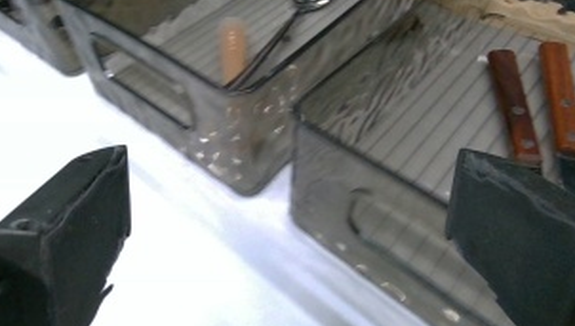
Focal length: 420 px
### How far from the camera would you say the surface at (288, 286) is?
approximately 19.5 centimetres

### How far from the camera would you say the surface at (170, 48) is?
approximately 30.8 centimetres

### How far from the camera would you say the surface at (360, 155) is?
approximately 14.6 centimetres

